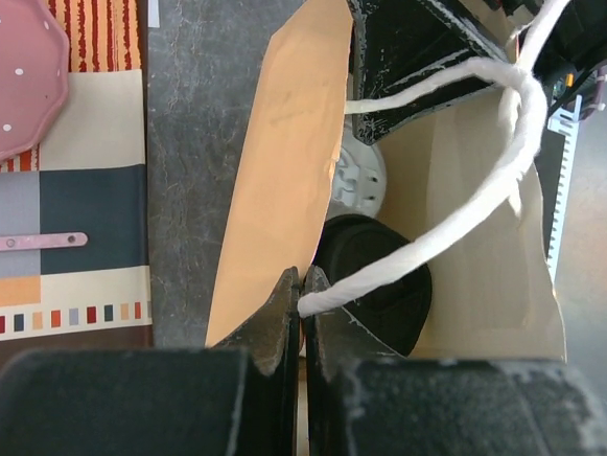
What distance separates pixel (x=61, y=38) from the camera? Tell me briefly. Around 36.0 cm.
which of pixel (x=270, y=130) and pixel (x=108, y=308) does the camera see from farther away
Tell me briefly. It's pixel (x=108, y=308).
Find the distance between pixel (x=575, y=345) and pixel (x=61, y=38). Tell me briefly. Just about 60.5 cm.
